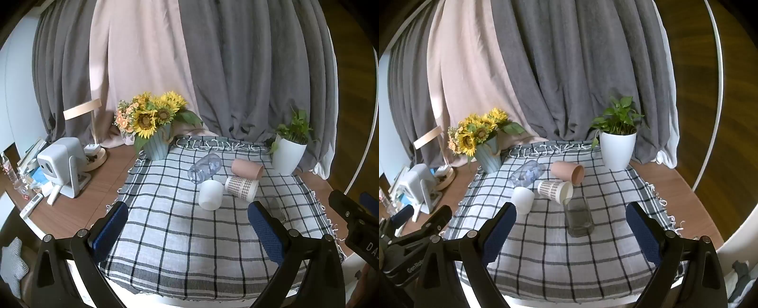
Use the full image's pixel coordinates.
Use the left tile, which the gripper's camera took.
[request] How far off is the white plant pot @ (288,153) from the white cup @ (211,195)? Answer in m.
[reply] Roughly 0.345 m.
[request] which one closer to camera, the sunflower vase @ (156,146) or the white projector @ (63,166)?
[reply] That's the white projector.
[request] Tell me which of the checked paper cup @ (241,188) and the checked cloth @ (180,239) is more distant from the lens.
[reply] The checked paper cup is farther.
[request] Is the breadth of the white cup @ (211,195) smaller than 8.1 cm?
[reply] yes
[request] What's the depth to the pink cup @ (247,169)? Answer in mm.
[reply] It's 457 mm away.
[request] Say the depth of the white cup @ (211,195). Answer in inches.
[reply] It's about 14.3 in away.
